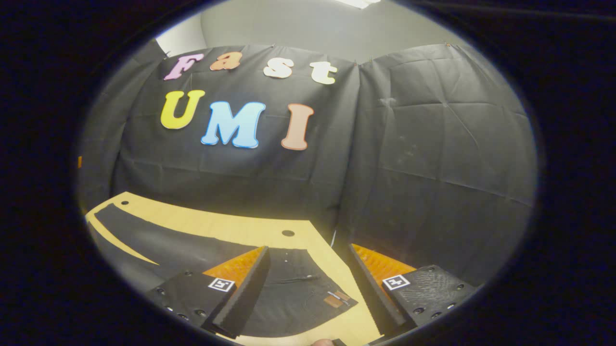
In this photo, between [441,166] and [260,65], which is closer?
[441,166]

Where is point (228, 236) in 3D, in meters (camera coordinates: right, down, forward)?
(-0.296, 0.249, 0.474)

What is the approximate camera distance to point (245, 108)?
74.3cm

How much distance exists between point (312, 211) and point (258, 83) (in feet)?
3.209

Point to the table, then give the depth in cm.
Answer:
(231,226), 56.1 cm

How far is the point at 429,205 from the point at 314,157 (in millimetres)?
692

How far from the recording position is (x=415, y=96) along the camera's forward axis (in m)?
0.488

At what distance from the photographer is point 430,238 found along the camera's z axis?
398 millimetres

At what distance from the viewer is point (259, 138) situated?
2.599ft

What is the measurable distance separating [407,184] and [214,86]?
1203mm

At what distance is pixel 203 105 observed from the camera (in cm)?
66.7

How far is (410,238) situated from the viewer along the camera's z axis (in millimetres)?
480

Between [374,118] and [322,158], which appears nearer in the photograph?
[374,118]

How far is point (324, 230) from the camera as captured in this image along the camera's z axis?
0.979 m

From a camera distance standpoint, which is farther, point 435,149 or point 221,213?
point 221,213

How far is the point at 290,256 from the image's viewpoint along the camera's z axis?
41.4 cm

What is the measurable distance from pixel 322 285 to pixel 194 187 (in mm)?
840

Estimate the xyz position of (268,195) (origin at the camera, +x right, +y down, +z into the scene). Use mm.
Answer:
(-230, 120, 859)
